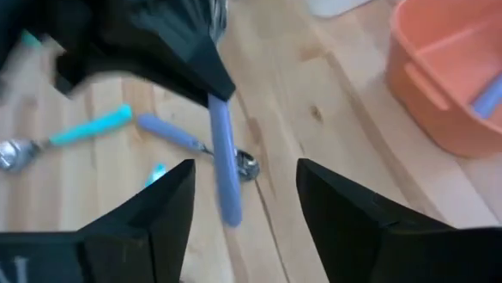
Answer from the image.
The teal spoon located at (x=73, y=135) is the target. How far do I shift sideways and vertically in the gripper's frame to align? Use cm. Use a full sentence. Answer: The in-plane displacement from the gripper axis to the teal spoon located at (x=73, y=135) amounts to 20.1 cm to the left and 7.5 cm down.
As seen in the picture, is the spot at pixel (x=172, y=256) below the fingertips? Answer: Yes.
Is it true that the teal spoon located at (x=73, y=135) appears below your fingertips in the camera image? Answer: No.
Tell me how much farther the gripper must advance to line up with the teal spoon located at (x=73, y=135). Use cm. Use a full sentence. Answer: Projected onto the approach axis, the distance from the fingertips to the teal spoon located at (x=73, y=135) comes to 22.1 cm.
